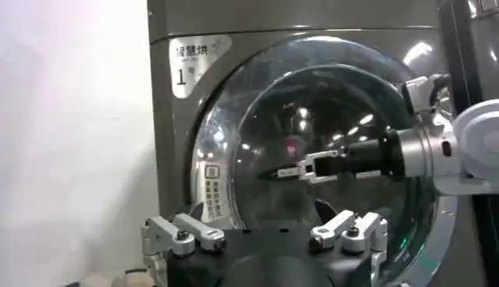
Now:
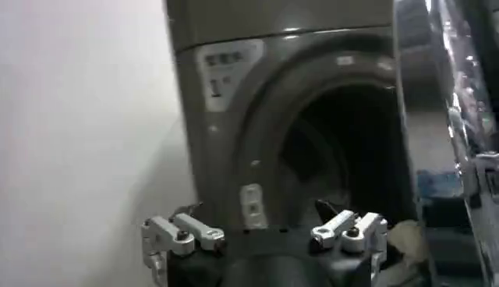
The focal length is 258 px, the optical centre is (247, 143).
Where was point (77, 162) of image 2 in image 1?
[83, 142]
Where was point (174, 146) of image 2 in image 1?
hidden
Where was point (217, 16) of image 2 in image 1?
[190, 12]
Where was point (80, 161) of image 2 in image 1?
[85, 141]
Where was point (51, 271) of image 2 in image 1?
[53, 238]
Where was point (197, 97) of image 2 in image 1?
[164, 84]
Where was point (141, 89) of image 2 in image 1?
[146, 78]
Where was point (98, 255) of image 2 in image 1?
[95, 229]
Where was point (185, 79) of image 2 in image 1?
[156, 68]
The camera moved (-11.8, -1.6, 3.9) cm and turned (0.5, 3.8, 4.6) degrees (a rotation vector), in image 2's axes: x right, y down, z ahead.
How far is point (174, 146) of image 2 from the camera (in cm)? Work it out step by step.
In image 1: hidden, so can't triangulate
Depth by eye ≈ 127.0 cm
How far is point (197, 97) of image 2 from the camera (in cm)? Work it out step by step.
In image 1: (164, 84)
Lens distortion: small
Corrected for the turn = (164, 84) rotated by (-0.5, -3.8, -4.6) degrees = (140, 93)
Parallax in x = 140 - 197 = -57 px
Pixels from centre = 140 - 247 = -107 px
Depth = (focal length × move right - pixels from centre × move ahead) / parallax = (258 × (-11.8) - (-107) × 3.9) / (-57) = (-3044.4 - (-417.3)) / (-57) = -2627.1 / (-57) = 46.1 cm
